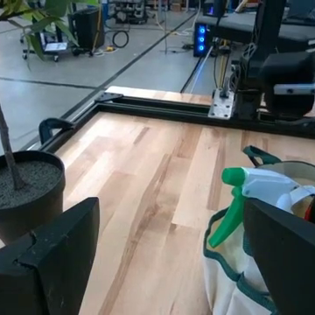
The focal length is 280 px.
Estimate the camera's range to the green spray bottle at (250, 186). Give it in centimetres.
approximately 22.9 cm
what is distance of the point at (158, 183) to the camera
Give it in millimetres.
approximately 493 mm
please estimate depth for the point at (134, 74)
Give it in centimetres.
approximately 358.1 cm
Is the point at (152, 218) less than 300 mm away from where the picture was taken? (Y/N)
N
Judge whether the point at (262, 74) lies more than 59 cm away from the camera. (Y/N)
N
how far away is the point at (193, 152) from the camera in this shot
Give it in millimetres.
approximately 575 mm
